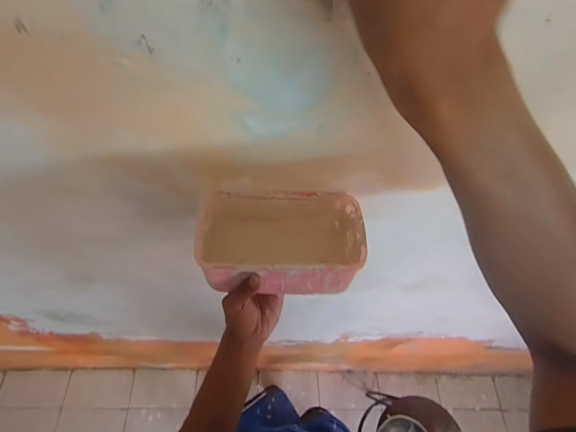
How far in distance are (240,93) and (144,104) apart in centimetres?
8.7

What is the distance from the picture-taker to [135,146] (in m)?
0.351

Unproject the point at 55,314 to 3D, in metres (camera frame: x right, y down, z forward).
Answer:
(-0.613, 0.257, 0.933)

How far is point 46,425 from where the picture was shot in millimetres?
1621

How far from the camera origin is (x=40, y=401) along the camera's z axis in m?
1.660

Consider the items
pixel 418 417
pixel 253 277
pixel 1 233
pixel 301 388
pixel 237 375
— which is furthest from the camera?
pixel 301 388

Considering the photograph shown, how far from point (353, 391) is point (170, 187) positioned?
175.2 centimetres

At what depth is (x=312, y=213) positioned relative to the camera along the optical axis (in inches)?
18.40

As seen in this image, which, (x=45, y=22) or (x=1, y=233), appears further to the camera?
(x=1, y=233)

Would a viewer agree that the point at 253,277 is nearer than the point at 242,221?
Yes

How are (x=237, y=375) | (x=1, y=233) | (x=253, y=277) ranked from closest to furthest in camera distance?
(x=253, y=277)
(x=237, y=375)
(x=1, y=233)

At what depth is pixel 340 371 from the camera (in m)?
1.835

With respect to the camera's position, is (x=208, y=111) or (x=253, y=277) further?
(x=253, y=277)

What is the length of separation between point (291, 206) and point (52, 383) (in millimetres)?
1831

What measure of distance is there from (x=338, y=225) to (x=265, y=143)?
0.166 metres

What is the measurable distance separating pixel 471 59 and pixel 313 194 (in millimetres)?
290

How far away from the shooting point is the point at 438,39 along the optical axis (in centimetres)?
14.3

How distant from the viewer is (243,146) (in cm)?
36.1

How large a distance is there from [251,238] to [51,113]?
0.263 meters

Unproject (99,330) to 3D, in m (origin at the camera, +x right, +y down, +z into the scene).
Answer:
(-0.556, 0.334, 1.045)

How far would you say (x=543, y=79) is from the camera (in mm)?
292

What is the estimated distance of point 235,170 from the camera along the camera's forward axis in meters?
0.397

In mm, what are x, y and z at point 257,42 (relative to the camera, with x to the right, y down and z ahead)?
(-24, -133, 265)
